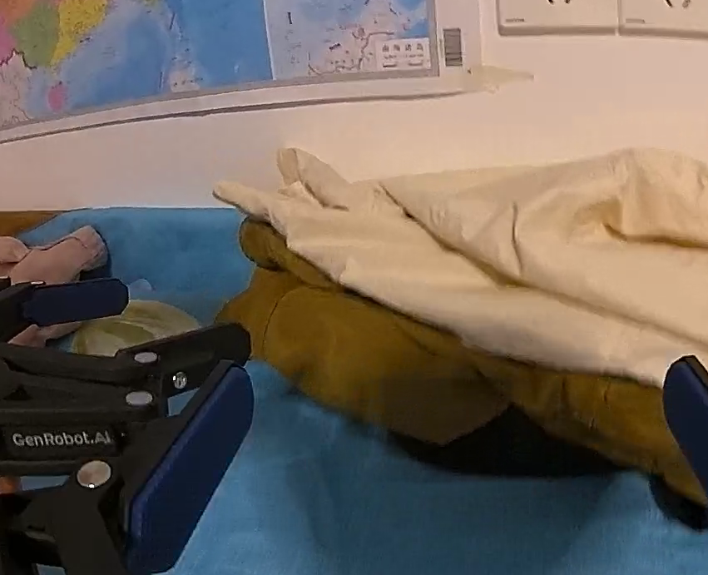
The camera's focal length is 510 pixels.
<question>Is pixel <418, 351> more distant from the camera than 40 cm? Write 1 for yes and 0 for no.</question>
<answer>0</answer>
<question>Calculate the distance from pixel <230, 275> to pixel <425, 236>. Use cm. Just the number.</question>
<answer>23.0</answer>
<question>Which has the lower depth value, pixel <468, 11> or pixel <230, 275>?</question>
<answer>pixel <468, 11></answer>
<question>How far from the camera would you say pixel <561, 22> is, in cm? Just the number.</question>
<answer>31.5</answer>
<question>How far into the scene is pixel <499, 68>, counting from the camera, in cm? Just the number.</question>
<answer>34.9</answer>
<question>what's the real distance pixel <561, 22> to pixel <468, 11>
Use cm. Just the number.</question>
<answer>7.1</answer>
